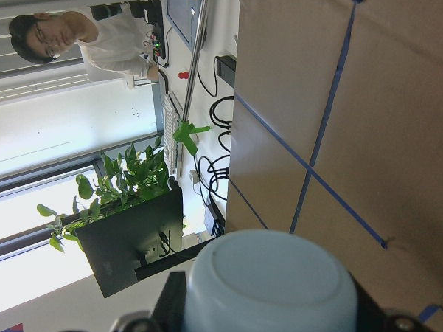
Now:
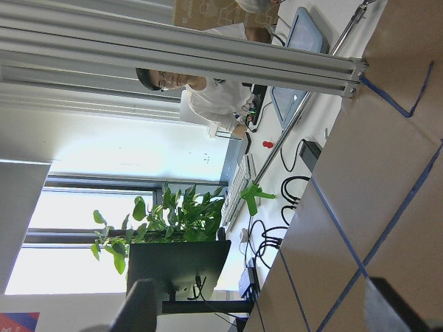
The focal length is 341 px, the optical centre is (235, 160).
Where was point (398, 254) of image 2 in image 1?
[340, 142]
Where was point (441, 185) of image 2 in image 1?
[365, 52]
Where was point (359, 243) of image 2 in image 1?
[300, 145]
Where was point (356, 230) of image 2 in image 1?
[294, 133]
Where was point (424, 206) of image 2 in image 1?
[354, 83]
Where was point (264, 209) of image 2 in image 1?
[203, 144]
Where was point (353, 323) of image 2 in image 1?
[317, 224]
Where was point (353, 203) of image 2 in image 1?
[283, 106]
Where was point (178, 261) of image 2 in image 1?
[133, 226]
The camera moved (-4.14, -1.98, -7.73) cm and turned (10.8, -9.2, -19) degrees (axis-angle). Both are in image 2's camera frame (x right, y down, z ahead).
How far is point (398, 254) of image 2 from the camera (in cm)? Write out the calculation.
Same point in image 1: (340, 142)
Lens distortion: small
With the camera's turn undone = (340, 142) rotated by (-10.8, 9.2, 19) degrees = (394, 254)
Parallax in x = 394 − 398 = -4 px, too small to triangulate
Depth by eye ≈ 51.8 cm
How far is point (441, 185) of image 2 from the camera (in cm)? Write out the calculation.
Same point in image 1: (365, 52)
Lens distortion: small
With the camera's turn undone = (365, 52) rotated by (-10.8, 9.2, 19) degrees = (446, 172)
Parallax in y = 172 − 185 = -13 px
Pixels from centre = 172 − 160 = 12 px
Depth = (focal length × move down − pixels from centre × move ahead) / parallax = (341 × (-1.98) − 12 × (-7.73)) / (-13) = (-675.18 − (-92.76)) / (-13) = -582.42 / (-13) = 44.8 cm
